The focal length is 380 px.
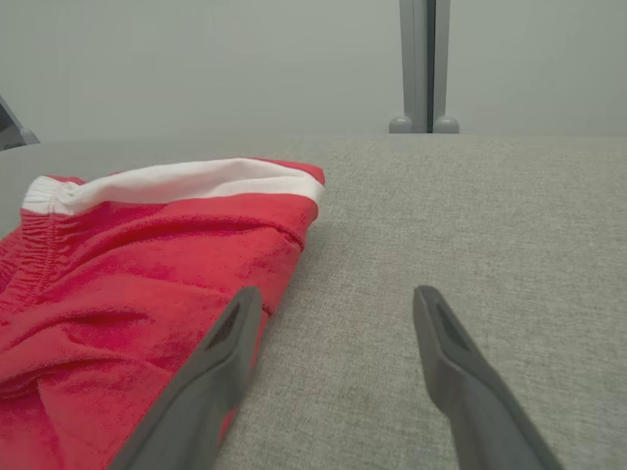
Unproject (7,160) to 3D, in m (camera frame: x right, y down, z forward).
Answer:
(-0.362, -0.087, 0.456)

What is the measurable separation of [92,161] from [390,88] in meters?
0.439

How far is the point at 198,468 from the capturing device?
0.063m

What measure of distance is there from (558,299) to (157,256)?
0.549 feet

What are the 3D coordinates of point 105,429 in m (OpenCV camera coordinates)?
(-0.067, 0.063, 0.118)

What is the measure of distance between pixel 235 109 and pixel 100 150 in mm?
364

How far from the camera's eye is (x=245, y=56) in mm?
664

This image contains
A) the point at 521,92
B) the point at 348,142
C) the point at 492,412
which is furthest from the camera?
the point at 521,92

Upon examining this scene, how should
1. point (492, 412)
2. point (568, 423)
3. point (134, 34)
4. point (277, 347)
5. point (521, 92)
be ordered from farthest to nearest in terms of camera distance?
point (134, 34) > point (521, 92) > point (277, 347) > point (568, 423) > point (492, 412)

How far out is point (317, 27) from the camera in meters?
0.591

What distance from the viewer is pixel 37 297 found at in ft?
0.570

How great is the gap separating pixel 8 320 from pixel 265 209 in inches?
4.47

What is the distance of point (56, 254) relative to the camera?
0.602ft

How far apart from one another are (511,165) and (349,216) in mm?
118

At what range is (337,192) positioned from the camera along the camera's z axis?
0.249 metres

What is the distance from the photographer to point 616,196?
201 millimetres

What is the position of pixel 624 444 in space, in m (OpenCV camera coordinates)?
(0.096, 0.064, 0.105)

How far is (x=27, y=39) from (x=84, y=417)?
968 millimetres

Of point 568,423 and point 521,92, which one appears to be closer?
point 568,423

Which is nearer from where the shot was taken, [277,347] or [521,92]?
[277,347]

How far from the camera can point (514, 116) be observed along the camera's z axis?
56.1cm

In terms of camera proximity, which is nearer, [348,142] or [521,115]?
[348,142]

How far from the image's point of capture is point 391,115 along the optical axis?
638mm
